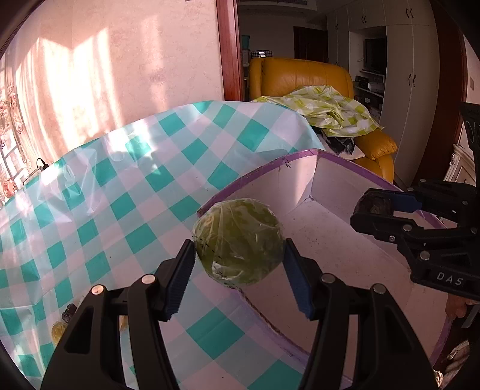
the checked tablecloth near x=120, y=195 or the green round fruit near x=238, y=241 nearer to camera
the green round fruit
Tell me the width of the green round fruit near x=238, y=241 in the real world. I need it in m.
0.051 metres
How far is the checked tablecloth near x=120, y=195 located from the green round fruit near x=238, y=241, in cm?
40.0 centimetres
